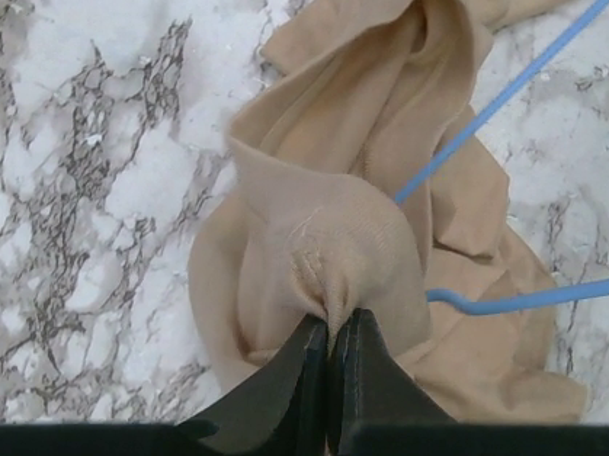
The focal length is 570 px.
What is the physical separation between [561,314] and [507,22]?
0.648 feet

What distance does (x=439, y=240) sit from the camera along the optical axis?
320mm

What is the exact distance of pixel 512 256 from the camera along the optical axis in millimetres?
342

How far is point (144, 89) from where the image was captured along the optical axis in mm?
354

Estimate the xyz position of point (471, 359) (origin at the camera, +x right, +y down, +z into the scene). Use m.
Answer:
(0.096, 0.076, 0.316)

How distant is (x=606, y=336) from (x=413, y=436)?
0.39 meters

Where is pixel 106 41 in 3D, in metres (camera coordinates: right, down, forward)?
(-0.116, -0.110, 0.354)

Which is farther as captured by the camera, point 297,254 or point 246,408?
point 297,254

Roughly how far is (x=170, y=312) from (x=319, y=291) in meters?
0.22

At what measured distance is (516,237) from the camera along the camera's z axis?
0.35 metres

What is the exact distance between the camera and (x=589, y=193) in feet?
1.22

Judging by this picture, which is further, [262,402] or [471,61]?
[471,61]

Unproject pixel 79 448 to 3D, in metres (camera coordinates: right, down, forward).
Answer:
(-0.013, 0.013, 0.034)

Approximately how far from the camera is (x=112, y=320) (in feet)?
1.12

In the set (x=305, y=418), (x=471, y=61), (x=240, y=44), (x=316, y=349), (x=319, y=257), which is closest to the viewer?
(x=305, y=418)

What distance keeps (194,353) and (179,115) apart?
5.61 inches

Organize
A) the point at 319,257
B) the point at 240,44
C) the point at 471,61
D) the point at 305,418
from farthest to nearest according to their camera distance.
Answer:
the point at 240,44 > the point at 471,61 > the point at 319,257 > the point at 305,418

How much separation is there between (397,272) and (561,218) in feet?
0.87

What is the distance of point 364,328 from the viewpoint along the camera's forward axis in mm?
123

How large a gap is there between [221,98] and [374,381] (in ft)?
0.95

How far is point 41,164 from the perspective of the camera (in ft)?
1.13

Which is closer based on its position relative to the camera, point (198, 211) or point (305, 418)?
point (305, 418)

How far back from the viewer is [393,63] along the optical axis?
28.2 cm
